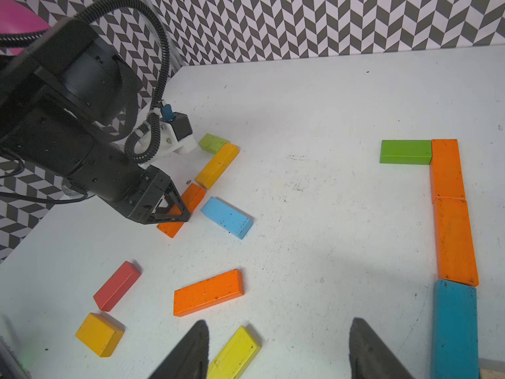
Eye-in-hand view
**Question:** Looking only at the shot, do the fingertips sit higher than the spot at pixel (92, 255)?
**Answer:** no

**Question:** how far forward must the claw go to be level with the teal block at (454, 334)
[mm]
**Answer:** about 60 mm

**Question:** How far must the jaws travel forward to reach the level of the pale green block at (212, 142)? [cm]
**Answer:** about 37.4 cm

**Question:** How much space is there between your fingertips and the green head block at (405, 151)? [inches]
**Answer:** about 11.5 in

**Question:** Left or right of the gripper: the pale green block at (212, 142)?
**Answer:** left

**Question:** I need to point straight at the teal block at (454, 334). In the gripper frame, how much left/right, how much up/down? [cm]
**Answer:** right 15.5 cm, down 8.6 cm

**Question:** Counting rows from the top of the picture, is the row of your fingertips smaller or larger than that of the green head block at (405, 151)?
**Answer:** larger

